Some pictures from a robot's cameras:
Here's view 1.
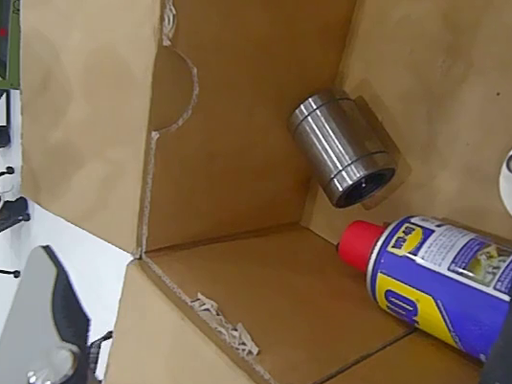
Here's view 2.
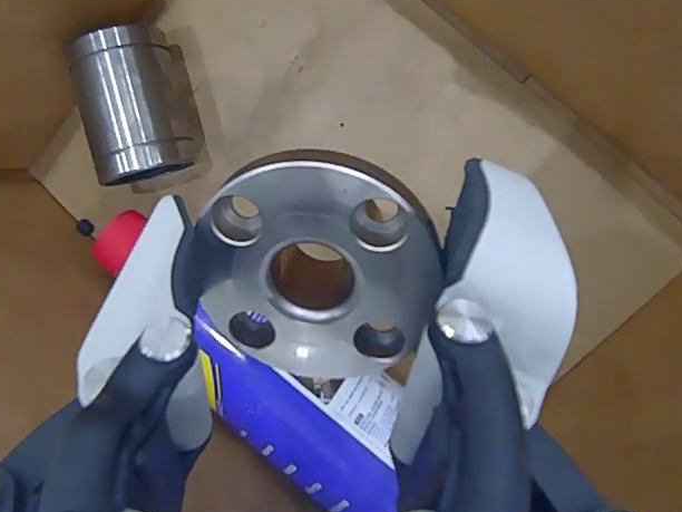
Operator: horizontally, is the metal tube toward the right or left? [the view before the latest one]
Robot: right
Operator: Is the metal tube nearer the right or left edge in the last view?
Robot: left
